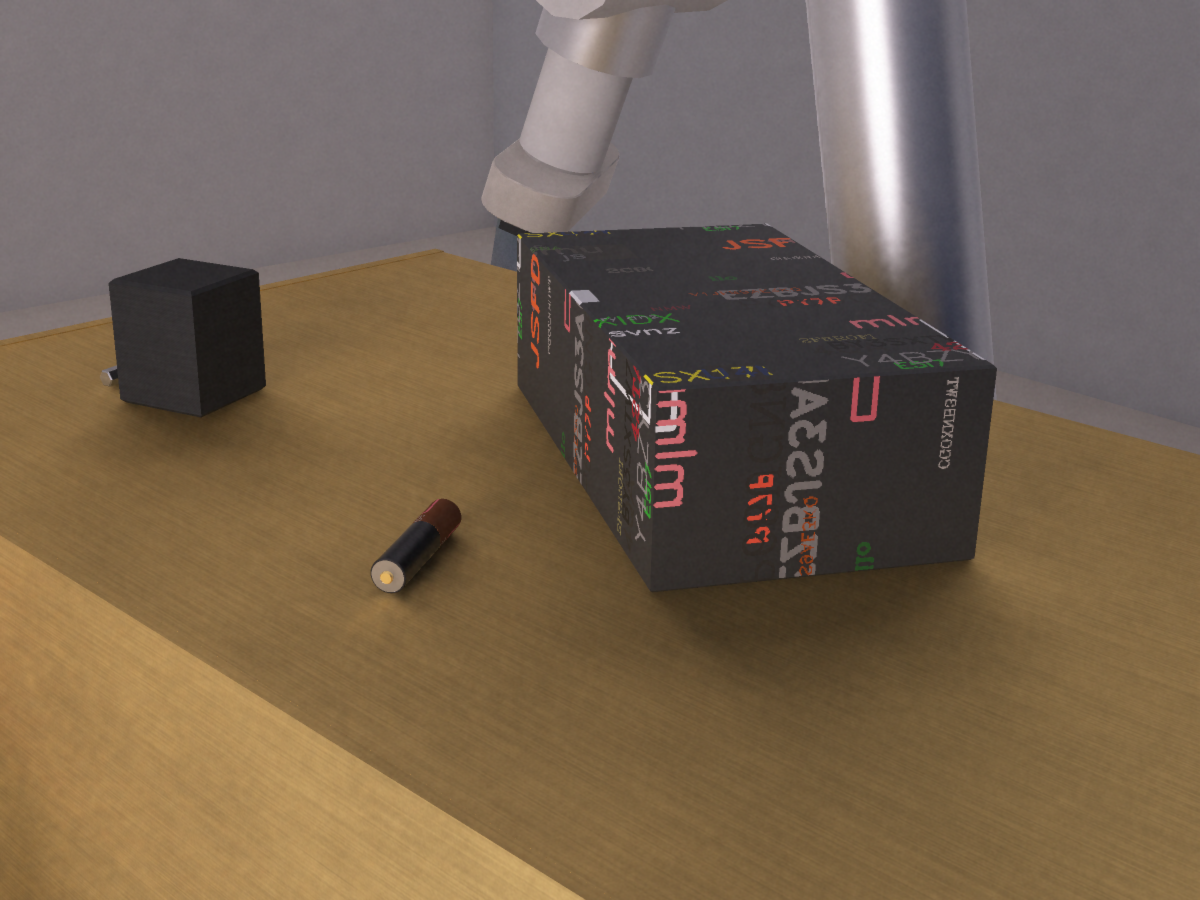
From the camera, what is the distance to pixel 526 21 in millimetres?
4568

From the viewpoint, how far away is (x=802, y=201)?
3926 mm

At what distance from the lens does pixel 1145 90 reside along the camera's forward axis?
3164 mm

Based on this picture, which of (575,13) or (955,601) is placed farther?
(575,13)

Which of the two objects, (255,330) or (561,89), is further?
(561,89)

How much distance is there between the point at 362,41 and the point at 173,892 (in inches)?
166.08

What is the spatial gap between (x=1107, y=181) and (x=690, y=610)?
3.13m

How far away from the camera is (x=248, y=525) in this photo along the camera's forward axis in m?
0.45

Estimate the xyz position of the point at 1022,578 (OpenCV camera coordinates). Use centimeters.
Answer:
(12.0, 3.6, 42.9)

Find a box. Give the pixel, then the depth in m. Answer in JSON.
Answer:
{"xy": [749, 405], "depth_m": 0.403}

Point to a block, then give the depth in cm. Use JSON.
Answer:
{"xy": [188, 336], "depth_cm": 52.8}

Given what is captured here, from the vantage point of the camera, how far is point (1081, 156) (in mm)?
3308

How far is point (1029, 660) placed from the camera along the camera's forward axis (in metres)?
0.39

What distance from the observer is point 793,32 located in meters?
3.82

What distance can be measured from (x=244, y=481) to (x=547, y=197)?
38.0 cm

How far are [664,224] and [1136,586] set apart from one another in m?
3.96

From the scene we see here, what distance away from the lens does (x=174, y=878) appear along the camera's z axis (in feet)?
1.38

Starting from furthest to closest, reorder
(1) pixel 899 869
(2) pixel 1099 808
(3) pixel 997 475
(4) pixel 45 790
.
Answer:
(3) pixel 997 475 > (4) pixel 45 790 > (2) pixel 1099 808 > (1) pixel 899 869

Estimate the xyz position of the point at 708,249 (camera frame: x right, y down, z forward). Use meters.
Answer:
(0.039, -0.071, 0.538)
